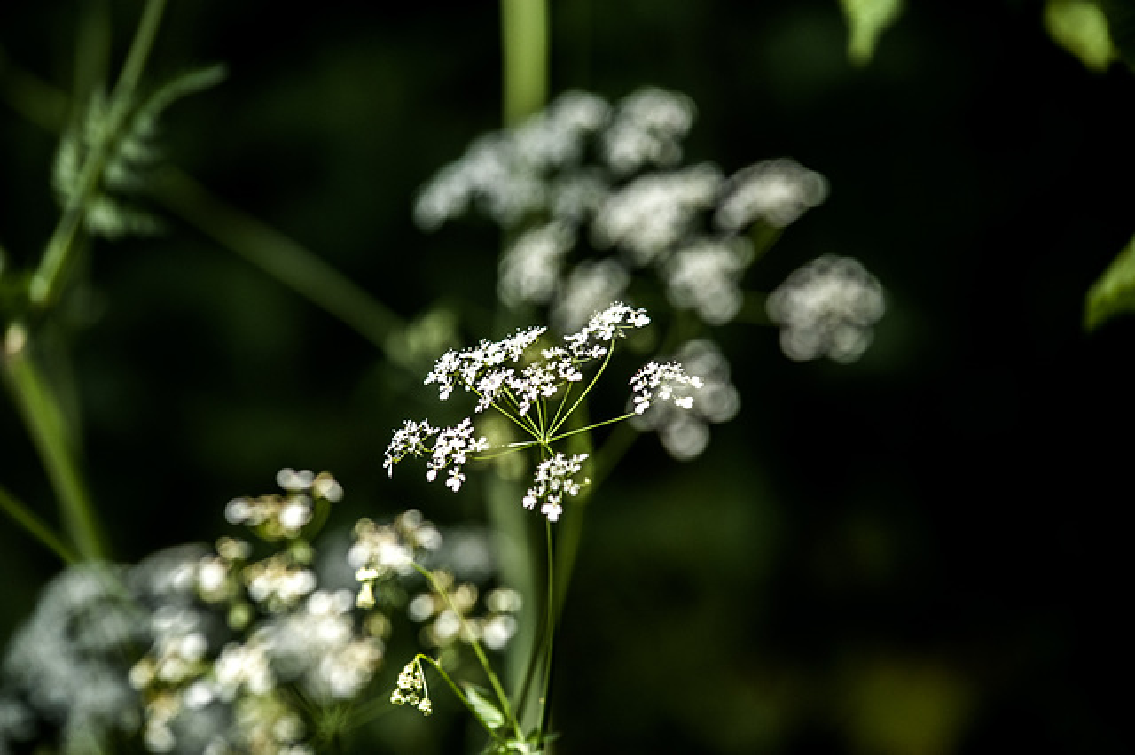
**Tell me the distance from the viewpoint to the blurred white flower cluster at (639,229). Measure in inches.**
It's about 10.6 inches away.

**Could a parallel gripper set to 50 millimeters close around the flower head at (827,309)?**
Yes

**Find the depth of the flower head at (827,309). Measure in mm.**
I'd say 265 millimeters.

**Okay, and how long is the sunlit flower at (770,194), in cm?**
Best guess, 2.2 centimeters.

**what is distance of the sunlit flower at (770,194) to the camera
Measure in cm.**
26.0 centimeters, roughly.

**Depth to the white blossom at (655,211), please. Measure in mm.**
264 millimeters or so.

